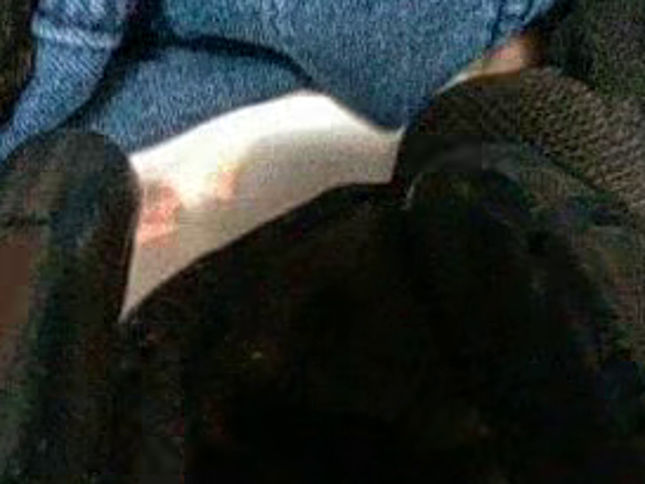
the point at x=620, y=426 distance to camera (mm): 69
viewer distance to the black sock located at x=336, y=395 (mm): 113
straight-line distance the point at x=176, y=319 to the black sock located at x=336, y=395 (mm): 20
depth of the point at x=124, y=336 (mm): 106
straight-line distance the point at x=22, y=305 to the point at x=124, y=336 (mm): 41
the point at x=22, y=305 depth value (mm): 65
spatial distance the point at x=478, y=345 to the point at x=620, y=426 (mm): 26
depth excess of the point at x=209, y=138 over the point at x=478, y=345 (mm): 44
